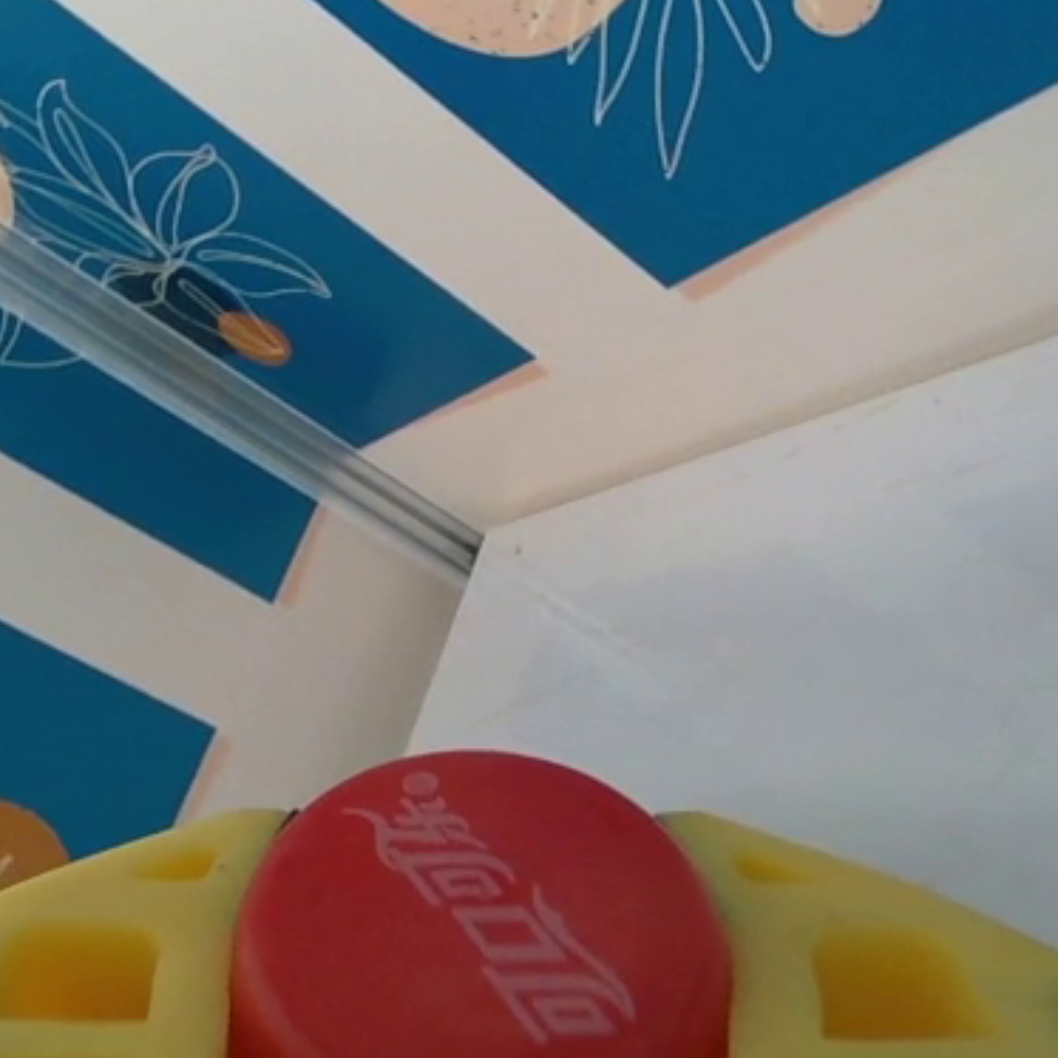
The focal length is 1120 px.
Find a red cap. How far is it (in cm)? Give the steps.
Pixel: (480, 954)
Endpoints: (236, 953), (727, 953)
Size in pixels = 727 − 236 = 491 px
Real size ≈ 3.1 cm
Depth = focal length × real size ÷ size in pixels = 1120 × 3.1 ÷ 491 = 7.1 cm
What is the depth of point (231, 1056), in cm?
6.8
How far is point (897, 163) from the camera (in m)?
0.511
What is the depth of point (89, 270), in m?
0.835
